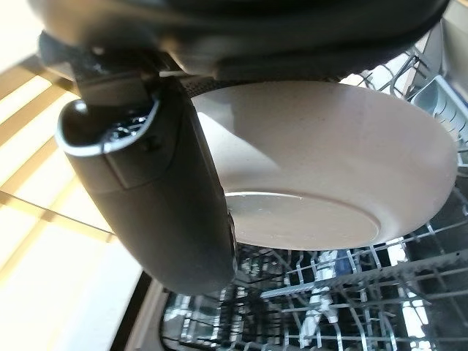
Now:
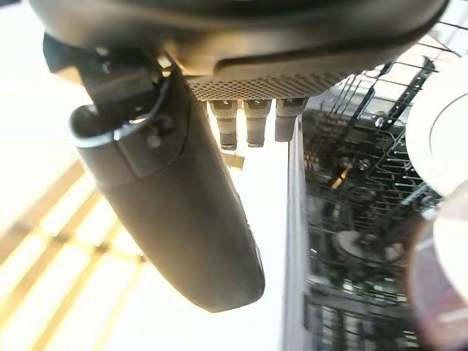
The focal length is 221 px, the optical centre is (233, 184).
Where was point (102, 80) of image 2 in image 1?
on the gripper
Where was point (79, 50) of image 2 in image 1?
on the gripper
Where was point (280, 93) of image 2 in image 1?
on the gripper
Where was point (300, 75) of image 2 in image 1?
on the gripper
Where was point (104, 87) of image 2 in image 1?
on the gripper
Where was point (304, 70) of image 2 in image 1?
on the gripper
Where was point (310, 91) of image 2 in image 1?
on the gripper
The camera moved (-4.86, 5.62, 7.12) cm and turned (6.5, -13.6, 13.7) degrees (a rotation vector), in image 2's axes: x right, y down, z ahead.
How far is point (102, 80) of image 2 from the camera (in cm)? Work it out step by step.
In image 1: it moves with the camera, so can't triangulate
Estimated depth ≈ 5.0 cm
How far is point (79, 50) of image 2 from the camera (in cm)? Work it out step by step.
In image 1: it moves with the camera, so can't triangulate
Estimated depth ≈ 4.9 cm
